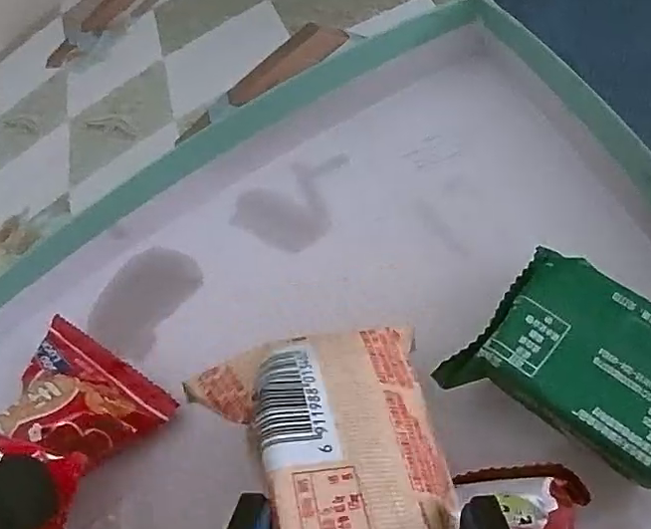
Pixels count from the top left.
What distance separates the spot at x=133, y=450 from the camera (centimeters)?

20.7 centimeters.

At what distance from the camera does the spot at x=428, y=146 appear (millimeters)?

226 millimeters.

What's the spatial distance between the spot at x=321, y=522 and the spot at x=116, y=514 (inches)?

5.2 inches.

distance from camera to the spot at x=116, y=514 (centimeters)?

19.8 centimeters.

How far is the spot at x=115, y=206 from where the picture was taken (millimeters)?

239 millimeters.

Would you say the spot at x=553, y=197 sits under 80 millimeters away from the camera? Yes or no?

No.

